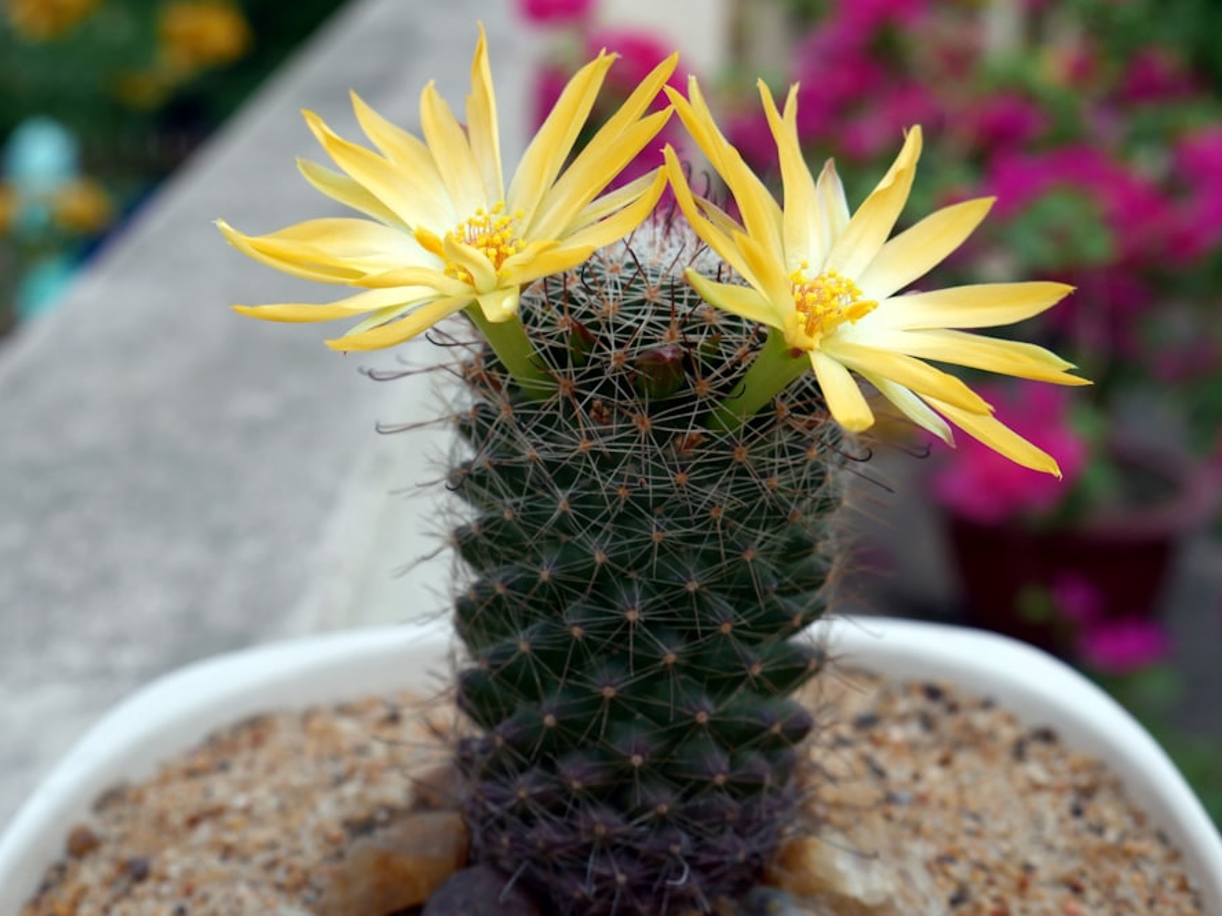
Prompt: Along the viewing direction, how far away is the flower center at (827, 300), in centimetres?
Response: 19.7 cm.

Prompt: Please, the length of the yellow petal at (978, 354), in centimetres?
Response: 2.0 cm.

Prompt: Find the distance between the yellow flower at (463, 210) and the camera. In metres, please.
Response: 0.205 m.

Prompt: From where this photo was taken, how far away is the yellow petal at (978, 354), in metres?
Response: 0.194 m.

